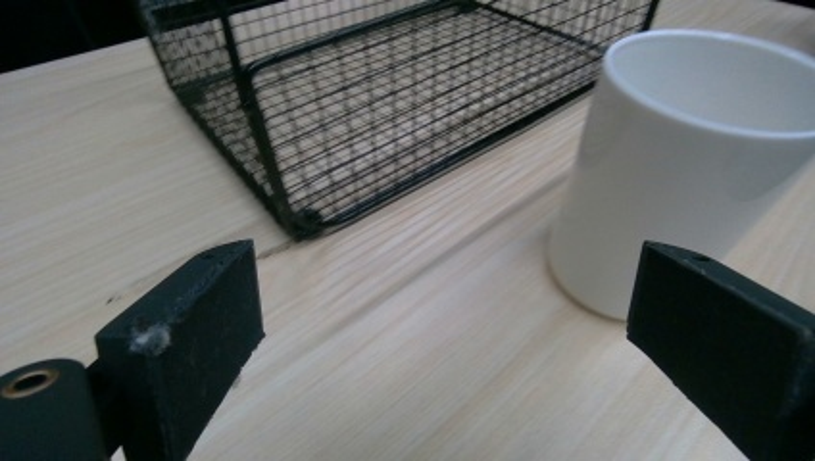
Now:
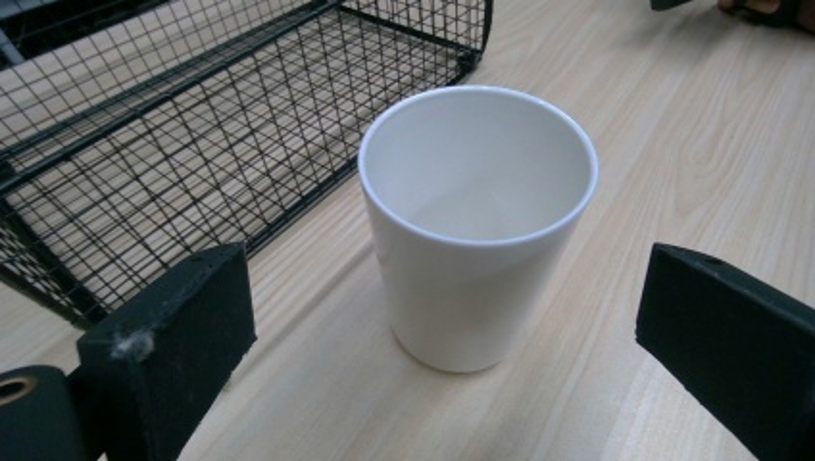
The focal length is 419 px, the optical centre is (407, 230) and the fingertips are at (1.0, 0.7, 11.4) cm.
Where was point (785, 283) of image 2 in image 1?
out of view
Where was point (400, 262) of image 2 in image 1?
[614, 159]
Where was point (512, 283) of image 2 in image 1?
[736, 201]
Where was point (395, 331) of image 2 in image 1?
[553, 270]
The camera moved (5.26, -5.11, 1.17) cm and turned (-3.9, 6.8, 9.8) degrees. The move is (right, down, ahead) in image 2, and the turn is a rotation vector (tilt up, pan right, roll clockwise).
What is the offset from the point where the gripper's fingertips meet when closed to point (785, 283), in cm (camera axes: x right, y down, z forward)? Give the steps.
In image 1: out of view, so can't triangulate
Depth ≈ 21.2 cm
Right of the camera ≈ 19.3 cm
Down from the camera ≈ 2.7 cm
Offset = (right, down, depth) - fingertips = (19.3, 2.7, 21.2) - (1.0, 0.7, 11.4) = (18.3, 2.0, 9.8) cm
Between the fingers? no
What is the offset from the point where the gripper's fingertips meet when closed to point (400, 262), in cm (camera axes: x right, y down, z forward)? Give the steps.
In image 1: (614, 159)
Lens distortion: small
Corrected for the turn = (614, 159) rotated by (3.9, -6.8, -9.8) degrees = (542, 104)
Parallax in y = 104 - 262 = -158 px
Pixels from centre = 104 - 230 = -126 px
Depth = (focal length · move down - pixels from centre · move ahead) / parallax = (419 · (-5.11) - (-126) · 1.17) / (-158) = (-2141.09 - (-147.42)) / (-158) = -1993.67 / (-158) = 12.6 cm
Right of the camera = (x - centre x) · depth / focal length = (400 - 407) · 12.6 / 419 = -0.2 cm
Down from the camera = (y - centre y) · depth / focal length = (262 - 230) · 12.6 / 419 = 1.0 cm
Offset = (right, down, depth) - fingertips = (-0.2, 1.0, 12.6) - (1.0, 0.7, 11.4) = (-1.2, 0.3, 1.2) cm
Between the fingers? maybe
